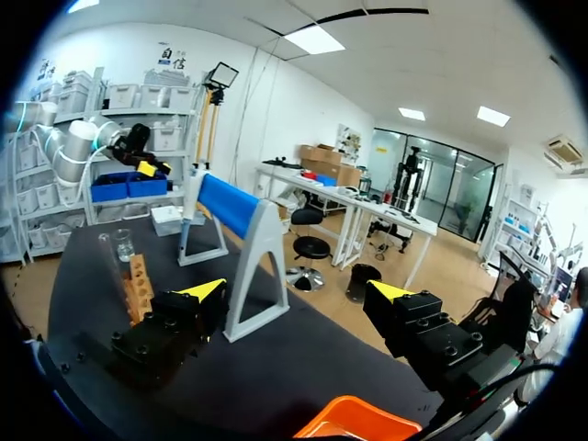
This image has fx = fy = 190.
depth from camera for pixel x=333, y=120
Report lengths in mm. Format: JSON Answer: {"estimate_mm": 3882}
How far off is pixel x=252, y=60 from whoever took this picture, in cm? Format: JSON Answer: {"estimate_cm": 211.9}
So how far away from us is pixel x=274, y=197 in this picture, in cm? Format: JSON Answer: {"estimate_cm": 332.9}
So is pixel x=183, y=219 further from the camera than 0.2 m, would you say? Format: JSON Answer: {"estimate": true}
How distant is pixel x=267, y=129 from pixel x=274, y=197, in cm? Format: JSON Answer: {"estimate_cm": 117.7}
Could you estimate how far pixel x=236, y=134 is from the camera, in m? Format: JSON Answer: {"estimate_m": 2.497}
